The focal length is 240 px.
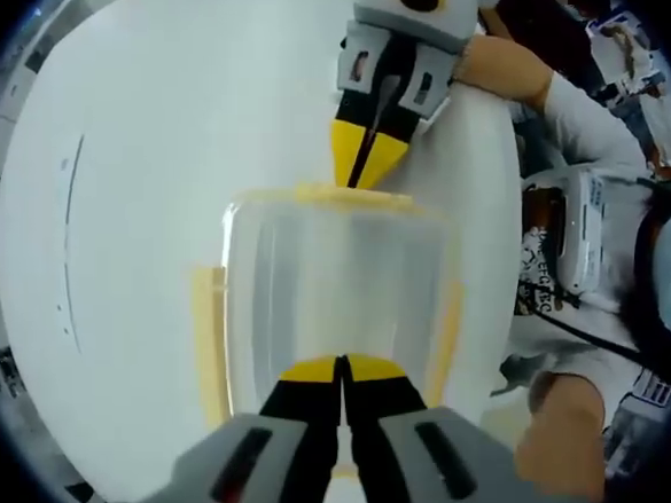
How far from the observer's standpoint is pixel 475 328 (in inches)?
8.91

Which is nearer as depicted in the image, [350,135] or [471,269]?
[350,135]

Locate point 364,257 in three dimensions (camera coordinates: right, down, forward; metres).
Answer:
(0.025, 0.005, 0.207)

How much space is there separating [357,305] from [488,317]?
0.158 metres

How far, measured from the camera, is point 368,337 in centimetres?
21.1

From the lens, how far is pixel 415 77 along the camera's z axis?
120 millimetres

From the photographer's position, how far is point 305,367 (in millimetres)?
93

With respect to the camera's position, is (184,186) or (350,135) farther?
(184,186)

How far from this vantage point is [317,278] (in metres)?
0.203

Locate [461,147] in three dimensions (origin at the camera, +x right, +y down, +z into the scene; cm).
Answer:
(13.5, -11.0, 21.6)

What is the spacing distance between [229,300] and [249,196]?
92 mm

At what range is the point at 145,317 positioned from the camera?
0.603 feet

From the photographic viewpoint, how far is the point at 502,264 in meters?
0.228

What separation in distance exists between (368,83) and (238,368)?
0.839 ft

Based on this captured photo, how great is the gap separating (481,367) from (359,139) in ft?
0.929

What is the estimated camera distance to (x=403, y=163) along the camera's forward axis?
209 millimetres

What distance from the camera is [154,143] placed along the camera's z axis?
178 millimetres

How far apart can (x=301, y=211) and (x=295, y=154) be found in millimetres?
51

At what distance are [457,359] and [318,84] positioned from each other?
324 mm

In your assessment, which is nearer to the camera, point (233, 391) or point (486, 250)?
point (233, 391)

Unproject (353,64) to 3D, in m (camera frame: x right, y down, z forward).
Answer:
(0.012, -0.121, 0.122)
